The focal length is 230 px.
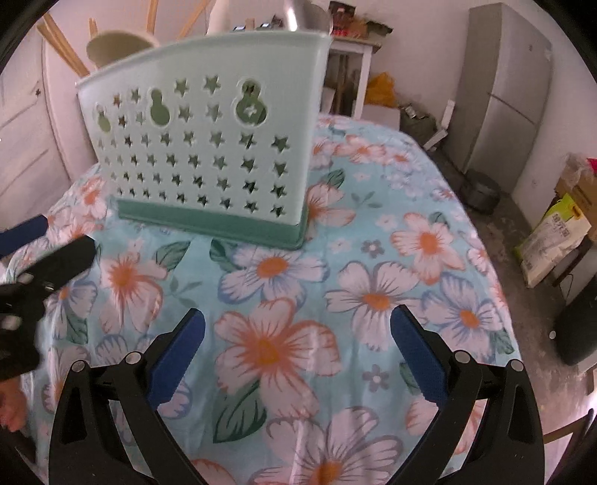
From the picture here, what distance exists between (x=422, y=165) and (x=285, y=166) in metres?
0.246

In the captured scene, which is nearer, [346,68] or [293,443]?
[293,443]

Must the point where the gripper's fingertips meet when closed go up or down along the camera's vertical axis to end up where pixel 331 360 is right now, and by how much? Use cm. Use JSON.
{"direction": "down", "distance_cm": 2.7}

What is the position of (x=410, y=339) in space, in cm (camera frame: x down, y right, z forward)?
(4.0, 4.9, 8.4)

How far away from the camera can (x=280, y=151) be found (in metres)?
0.121

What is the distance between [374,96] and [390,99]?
15.0 cm

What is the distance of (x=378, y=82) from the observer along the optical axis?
139.2 centimetres

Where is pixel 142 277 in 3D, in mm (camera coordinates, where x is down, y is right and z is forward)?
(21, -108, 135)

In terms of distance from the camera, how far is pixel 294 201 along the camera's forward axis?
5.82 inches

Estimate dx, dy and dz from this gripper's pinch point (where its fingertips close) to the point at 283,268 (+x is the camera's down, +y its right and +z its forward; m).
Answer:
(-0.022, -0.010, 0.028)

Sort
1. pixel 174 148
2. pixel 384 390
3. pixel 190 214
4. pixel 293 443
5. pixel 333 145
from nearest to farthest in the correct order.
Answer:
1. pixel 293 443
2. pixel 384 390
3. pixel 174 148
4. pixel 190 214
5. pixel 333 145

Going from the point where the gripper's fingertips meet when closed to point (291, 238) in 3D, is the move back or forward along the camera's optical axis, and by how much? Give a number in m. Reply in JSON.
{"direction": "forward", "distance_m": 0.041}

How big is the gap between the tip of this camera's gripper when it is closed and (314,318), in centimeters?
1.3

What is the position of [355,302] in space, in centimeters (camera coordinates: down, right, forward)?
(3.5, 3.8, 14.1)

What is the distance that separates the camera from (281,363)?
0.113 meters

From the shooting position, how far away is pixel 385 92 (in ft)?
4.589

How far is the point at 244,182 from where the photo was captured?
0.140 metres

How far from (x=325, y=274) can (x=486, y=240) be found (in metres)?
1.307

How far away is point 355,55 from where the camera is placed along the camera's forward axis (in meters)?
1.280

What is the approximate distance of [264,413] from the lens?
0.092m

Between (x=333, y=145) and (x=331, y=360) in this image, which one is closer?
(x=331, y=360)

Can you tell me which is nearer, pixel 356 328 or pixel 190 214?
pixel 356 328

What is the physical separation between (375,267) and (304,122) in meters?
0.109

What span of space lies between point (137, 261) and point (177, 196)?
2.32 inches

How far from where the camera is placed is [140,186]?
15.3cm

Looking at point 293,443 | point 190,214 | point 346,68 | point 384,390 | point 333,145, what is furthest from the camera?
point 346,68

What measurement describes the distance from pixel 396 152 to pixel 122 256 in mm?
341
